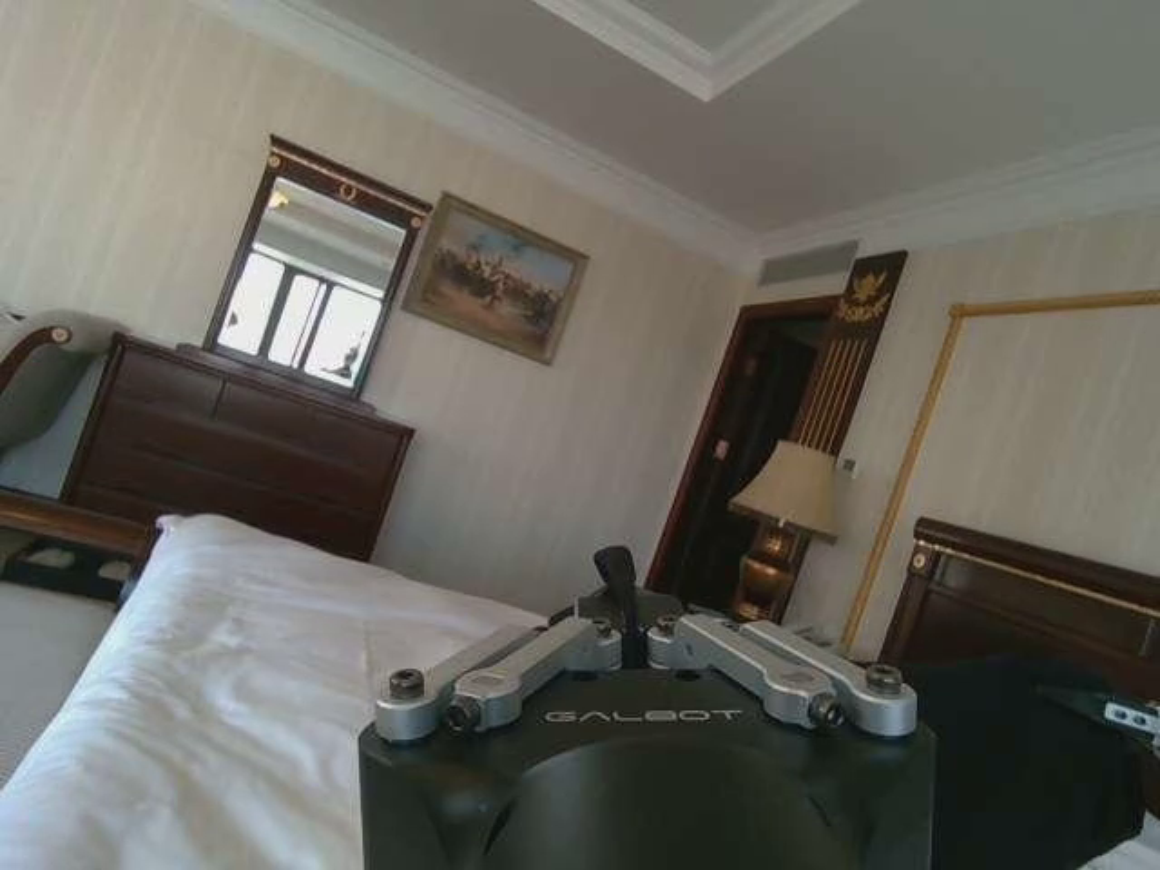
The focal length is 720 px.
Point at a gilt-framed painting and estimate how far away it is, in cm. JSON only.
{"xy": [493, 276], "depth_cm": 354.4}
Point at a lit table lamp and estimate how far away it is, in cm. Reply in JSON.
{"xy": [783, 499], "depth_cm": 264.9}
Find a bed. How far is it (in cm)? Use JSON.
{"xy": [220, 673], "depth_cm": 88.0}
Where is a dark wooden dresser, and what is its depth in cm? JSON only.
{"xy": [220, 444], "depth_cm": 277.9}
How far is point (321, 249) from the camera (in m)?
3.23
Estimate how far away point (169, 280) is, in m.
3.08
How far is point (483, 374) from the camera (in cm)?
359.5
